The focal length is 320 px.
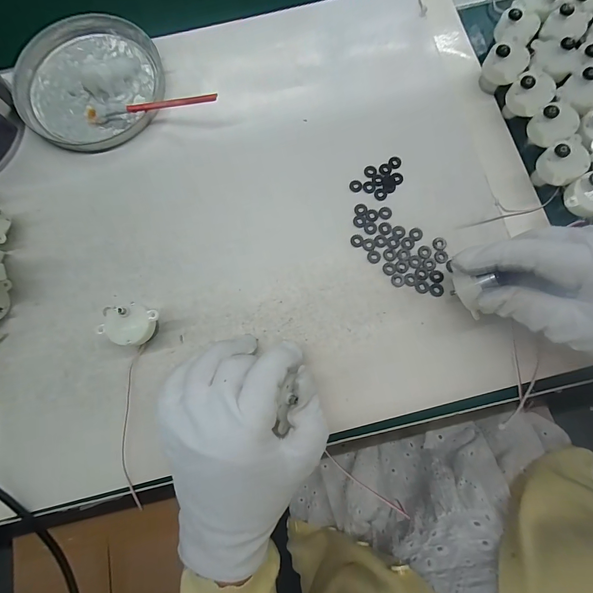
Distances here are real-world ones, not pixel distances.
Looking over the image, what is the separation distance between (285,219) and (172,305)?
0.379 ft

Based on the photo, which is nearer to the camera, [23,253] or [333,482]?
[23,253]

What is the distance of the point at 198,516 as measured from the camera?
194 millimetres

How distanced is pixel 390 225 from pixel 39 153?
0.310 m

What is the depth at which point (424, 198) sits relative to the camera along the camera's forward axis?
0.273 m

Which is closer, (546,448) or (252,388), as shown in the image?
(252,388)

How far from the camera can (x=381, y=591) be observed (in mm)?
211

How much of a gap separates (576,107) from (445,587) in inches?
14.27

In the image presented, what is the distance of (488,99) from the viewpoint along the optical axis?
294mm

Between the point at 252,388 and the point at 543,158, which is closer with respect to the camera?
the point at 252,388

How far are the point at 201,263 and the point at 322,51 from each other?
0.228 meters

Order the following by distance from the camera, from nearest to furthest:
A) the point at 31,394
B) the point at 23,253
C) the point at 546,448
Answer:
the point at 31,394 → the point at 23,253 → the point at 546,448

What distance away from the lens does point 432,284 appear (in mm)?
257

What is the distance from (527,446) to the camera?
33.6 cm

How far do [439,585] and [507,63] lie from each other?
39.3cm

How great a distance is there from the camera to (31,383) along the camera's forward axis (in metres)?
0.243

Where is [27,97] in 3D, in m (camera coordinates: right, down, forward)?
(-0.241, -0.178, 0.290)

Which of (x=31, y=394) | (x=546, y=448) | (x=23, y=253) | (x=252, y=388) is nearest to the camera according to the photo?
(x=252, y=388)

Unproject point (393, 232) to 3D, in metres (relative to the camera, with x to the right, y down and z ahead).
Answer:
(0.079, -0.052, 0.266)

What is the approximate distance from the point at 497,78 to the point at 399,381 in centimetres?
26.4

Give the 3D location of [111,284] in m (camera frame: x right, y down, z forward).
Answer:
(-0.150, -0.009, 0.258)

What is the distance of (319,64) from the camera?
304 millimetres

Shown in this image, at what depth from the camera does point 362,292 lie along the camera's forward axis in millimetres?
258
